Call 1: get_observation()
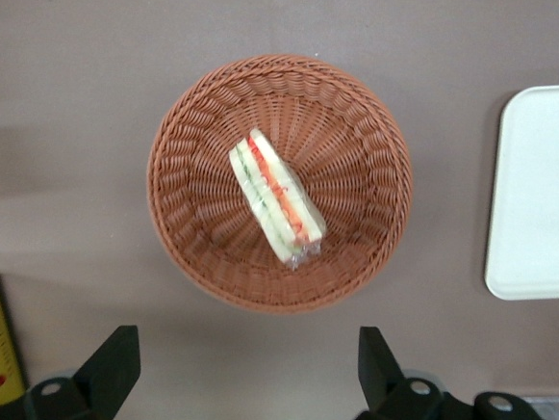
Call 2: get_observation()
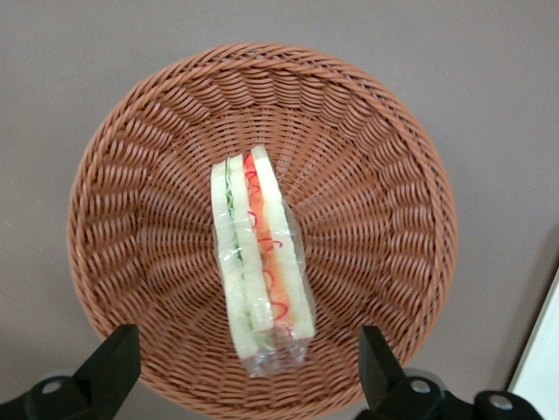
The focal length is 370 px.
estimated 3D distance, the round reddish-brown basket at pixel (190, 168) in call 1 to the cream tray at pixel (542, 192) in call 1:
43 cm
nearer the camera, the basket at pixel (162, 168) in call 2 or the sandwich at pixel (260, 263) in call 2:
the sandwich
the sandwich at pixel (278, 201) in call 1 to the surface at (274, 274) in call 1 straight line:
14 cm
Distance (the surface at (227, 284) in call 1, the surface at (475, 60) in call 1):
39 cm
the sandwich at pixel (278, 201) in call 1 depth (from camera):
37 cm
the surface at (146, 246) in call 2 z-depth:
32 cm
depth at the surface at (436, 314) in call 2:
28 cm
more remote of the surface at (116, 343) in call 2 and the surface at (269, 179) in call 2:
the surface at (269, 179) in call 2
